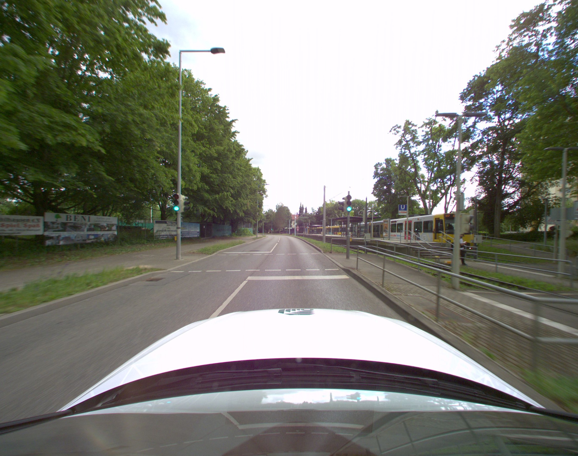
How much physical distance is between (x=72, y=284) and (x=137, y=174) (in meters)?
5.97

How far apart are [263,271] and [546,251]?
21.5 m

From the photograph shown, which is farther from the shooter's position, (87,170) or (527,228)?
(527,228)

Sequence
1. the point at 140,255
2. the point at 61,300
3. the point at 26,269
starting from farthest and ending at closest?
the point at 140,255 → the point at 26,269 → the point at 61,300

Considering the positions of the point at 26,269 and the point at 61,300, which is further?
the point at 26,269

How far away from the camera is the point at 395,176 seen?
39.8 m

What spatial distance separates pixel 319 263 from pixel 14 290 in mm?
8729

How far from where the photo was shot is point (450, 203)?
89.3ft

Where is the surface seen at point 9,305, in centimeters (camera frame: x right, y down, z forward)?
(-526, 145, 402)

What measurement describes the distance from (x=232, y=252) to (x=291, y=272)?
8.38 metres

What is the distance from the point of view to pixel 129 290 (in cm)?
563

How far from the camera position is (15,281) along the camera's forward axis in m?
5.71

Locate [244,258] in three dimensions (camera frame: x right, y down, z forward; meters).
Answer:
(-2.65, 1.71, 11.92)

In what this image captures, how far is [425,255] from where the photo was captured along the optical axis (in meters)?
14.7

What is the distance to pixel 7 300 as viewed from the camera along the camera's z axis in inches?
165

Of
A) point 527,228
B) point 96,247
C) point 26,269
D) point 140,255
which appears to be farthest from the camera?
point 527,228

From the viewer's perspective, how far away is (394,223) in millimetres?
27415

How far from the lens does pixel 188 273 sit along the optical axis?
782 cm

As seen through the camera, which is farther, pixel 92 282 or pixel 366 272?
pixel 366 272

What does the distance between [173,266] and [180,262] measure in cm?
126

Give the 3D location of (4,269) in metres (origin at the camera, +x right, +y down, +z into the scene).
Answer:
(-9.06, 1.33, 6.79)

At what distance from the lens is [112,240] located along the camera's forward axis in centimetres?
1340

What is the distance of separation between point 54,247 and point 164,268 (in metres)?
6.26
